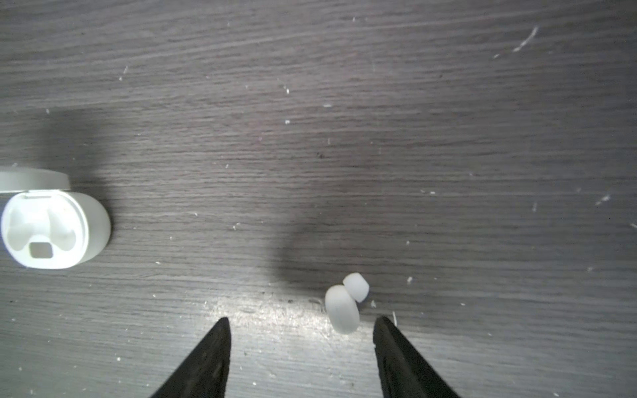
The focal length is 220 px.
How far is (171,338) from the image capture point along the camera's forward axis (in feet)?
0.44

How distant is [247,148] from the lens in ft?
0.39

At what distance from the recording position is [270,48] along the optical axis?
0.11 metres

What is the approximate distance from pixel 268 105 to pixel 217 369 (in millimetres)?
107

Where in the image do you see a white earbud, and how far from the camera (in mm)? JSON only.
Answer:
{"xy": [344, 305], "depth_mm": 104}

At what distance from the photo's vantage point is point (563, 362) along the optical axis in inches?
4.03

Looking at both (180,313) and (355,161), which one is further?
(180,313)

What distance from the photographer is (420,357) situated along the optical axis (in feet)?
0.24

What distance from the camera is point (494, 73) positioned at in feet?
0.32

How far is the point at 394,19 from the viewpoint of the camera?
0.340ft

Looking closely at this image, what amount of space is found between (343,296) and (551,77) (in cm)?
12.7

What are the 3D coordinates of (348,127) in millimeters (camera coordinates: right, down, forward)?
(21, -34, 110)

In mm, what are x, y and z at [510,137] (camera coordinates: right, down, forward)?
(92, -26, 100)

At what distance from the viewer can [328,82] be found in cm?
11.0

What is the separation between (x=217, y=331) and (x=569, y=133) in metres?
0.16

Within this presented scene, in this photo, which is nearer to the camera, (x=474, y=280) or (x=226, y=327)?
(x=226, y=327)

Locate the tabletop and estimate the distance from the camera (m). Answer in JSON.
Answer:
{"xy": [413, 137], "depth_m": 0.106}

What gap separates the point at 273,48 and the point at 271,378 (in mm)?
167
